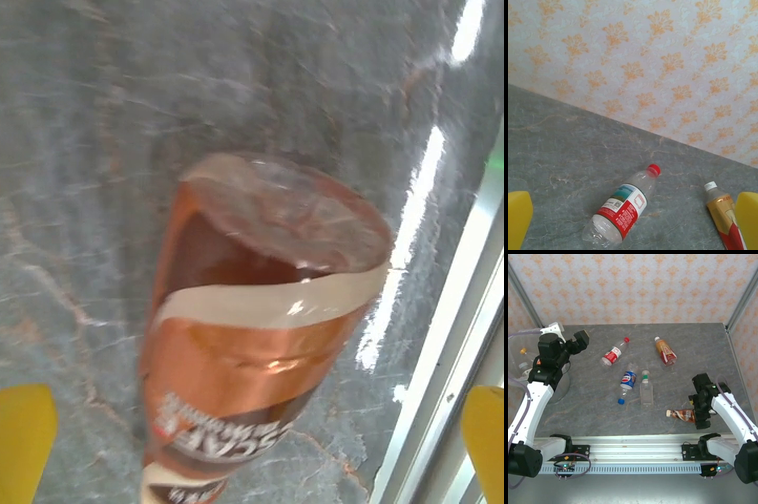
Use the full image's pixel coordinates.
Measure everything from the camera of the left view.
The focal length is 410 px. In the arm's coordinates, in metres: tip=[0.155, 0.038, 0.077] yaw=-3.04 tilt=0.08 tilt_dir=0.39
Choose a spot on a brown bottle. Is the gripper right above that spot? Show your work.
Brown bottle: pixel (253, 315)
Spot straight below the gripper: (260, 378)
Offset right in the picture ~ -0.001 m
Offset up in the picture ~ 0.019 m
Picture right, in the arm's axes = (cos(yaw), sin(yaw)) = (cos(-3.04), sin(-3.04)) = (-0.995, -0.101)
Picture up, in the arm's axes = (-sin(yaw), cos(yaw)) = (0.101, -0.995)
Move = offset right * picture right + offset up * picture up = -0.001 * (-0.995, -0.101) + 0.019 * (0.101, -0.995) = (0.003, -0.019) m
Target = tip + move = (0.155, 0.038) + (0.003, -0.019) = (0.158, 0.019) m
Distance to move = sqrt(0.003**2 + (-0.019)**2) = 0.019 m
Lined up (within 0.02 m)? 0.019 < 0.02, so yes
